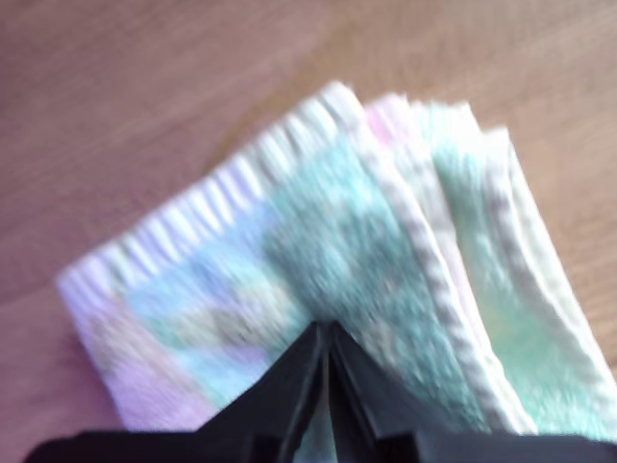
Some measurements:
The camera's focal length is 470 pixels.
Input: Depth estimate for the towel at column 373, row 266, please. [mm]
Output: Approximately 117 millimetres.
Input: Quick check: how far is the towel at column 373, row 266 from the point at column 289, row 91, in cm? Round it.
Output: Roughly 7 centimetres.
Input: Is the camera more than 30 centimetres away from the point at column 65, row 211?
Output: No.
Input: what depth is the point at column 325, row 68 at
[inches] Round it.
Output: Roughly 6 inches from the viewpoint.
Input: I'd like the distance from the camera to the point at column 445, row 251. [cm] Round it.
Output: The camera is 12 centimetres from the point at column 445, row 251.
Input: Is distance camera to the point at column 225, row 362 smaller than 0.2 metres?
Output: Yes.
